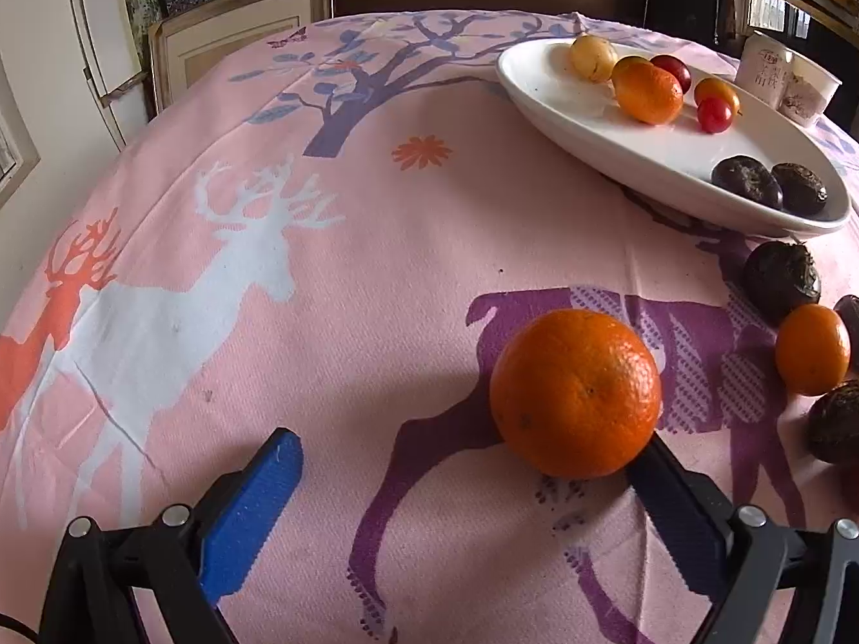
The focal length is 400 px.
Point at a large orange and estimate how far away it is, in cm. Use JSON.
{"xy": [574, 386], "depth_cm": 8.8}
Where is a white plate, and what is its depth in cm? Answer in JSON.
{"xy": [656, 167], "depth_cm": 13.8}
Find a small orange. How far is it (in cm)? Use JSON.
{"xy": [803, 371], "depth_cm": 10.8}
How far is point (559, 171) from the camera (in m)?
0.194
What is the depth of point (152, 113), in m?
0.909
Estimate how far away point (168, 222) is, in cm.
16.8
